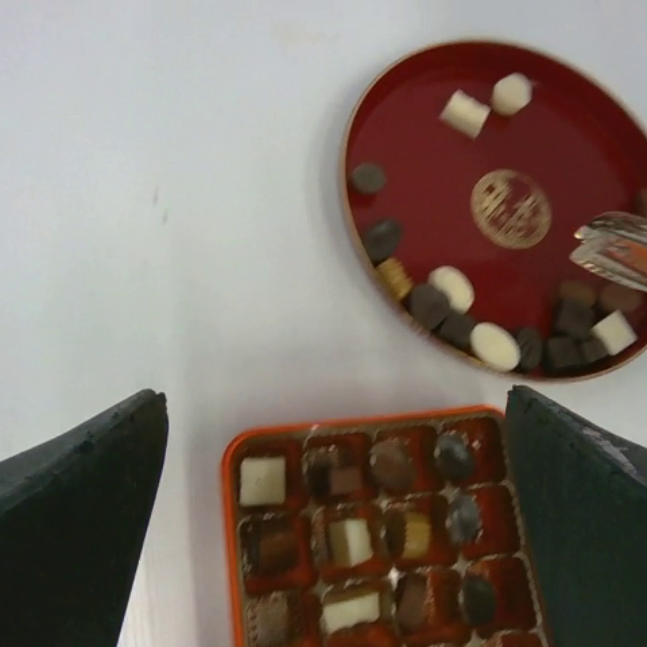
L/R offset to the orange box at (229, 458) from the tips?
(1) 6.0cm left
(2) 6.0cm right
1
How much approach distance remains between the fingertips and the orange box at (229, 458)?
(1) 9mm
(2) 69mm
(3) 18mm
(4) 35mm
2
